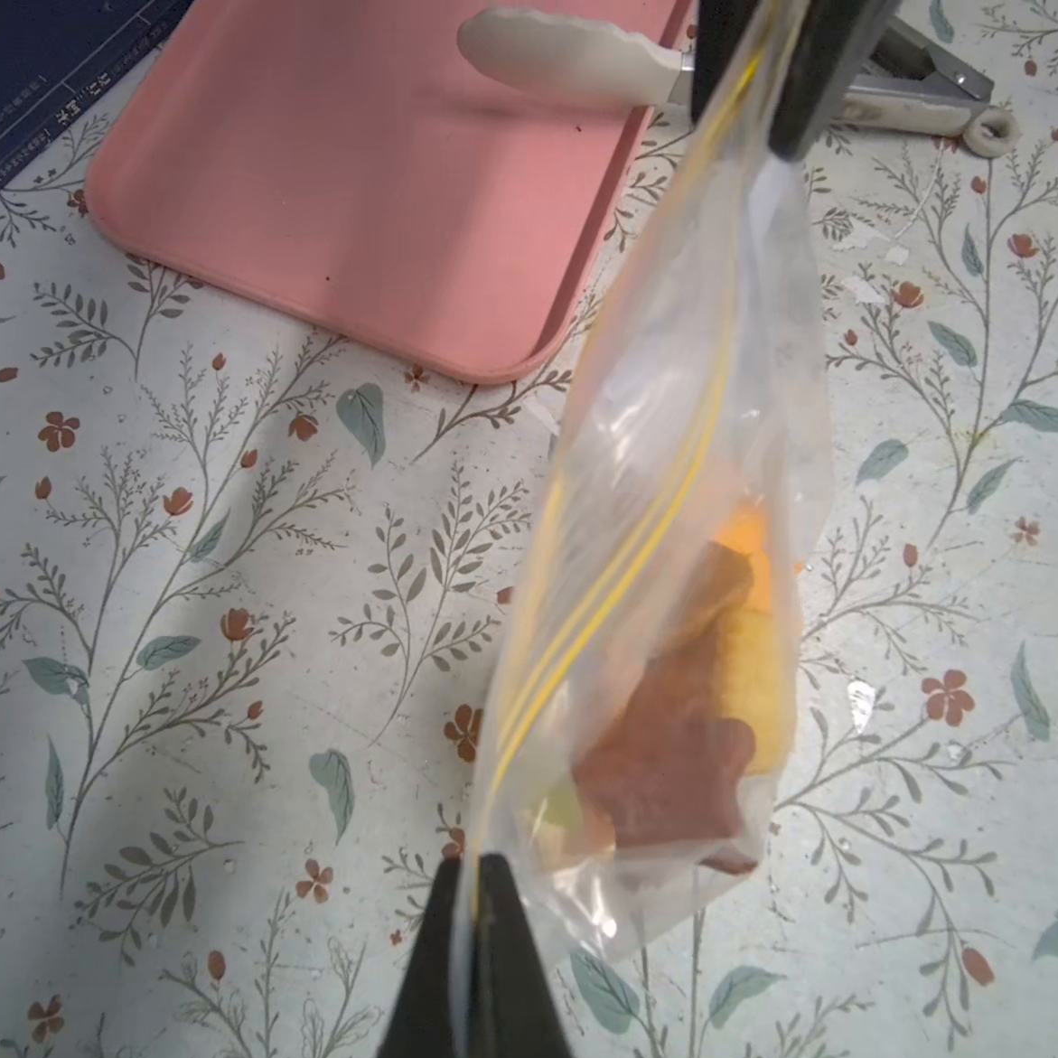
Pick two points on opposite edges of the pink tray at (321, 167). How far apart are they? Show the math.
True span: about 22.2 cm
Edge pixels: (154, 66), (599, 240)
Span in the image = sqrt((599 - 154)^2 + (240 - 66)^2) = 478 px
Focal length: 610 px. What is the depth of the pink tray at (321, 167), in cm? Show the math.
Distance from the camera = focal length * true span / span in the image = 610 * 22.2 / 478 = 28.3 cm
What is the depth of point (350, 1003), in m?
0.192
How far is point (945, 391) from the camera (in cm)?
24.1
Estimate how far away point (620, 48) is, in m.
0.238
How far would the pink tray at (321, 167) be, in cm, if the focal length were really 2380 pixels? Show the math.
Distance from the camera = focal length * true span / span in the image = 2380 * 22.2 / 478 = 110.5 cm
